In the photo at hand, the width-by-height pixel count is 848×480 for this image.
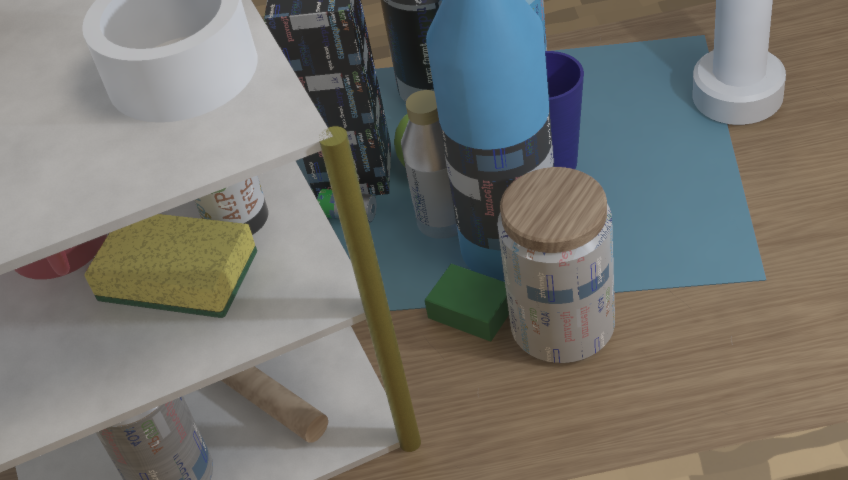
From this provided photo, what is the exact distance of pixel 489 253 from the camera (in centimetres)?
101.3

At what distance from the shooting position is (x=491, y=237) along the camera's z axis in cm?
99.7

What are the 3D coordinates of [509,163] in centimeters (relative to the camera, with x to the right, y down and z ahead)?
(6.7, -6.0, 93.5)

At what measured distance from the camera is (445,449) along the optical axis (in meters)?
0.927

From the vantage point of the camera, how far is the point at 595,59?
48.26 inches

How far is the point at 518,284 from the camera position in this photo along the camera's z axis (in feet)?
2.991

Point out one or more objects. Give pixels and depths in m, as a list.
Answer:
- bottle (427,167): 1.017 m

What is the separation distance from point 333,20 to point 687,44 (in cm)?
41.8

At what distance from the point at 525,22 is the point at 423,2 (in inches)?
9.86

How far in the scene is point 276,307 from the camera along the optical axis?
82.9cm

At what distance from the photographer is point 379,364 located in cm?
85.3

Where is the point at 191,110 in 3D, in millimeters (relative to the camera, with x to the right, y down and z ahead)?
(-142, -79, 729)

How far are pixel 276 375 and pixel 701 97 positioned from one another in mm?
478

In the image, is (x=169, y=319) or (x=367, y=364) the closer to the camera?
(x=169, y=319)

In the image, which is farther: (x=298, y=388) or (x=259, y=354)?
(x=298, y=388)

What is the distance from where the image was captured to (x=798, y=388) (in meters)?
0.922

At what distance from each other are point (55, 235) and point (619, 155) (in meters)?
0.599

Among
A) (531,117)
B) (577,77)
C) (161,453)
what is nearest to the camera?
(161,453)
